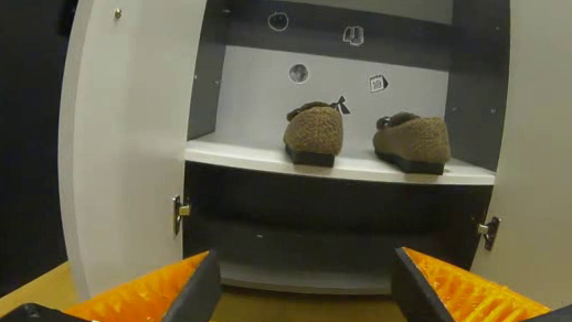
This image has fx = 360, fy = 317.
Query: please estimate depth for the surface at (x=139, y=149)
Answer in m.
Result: Roughly 0.31 metres.
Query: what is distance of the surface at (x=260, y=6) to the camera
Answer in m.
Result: Roughly 0.67 metres.
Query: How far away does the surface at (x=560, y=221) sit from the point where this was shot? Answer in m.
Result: Roughly 0.32 metres.
